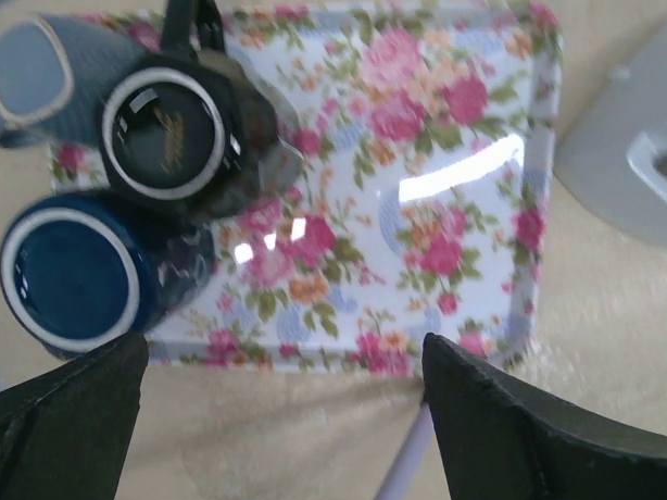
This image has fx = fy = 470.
Of the floral tray located at <389, 252> and the glossy black mug, the object located closer to the end-effector's fingertips is the glossy black mug.
To reach the dark blue cup, the floral tray located at <389, 252> would have to move horizontally in the image, toward the left.
Considering only the image's vertical axis, the way the glossy black mug lies from the dark blue cup is up.
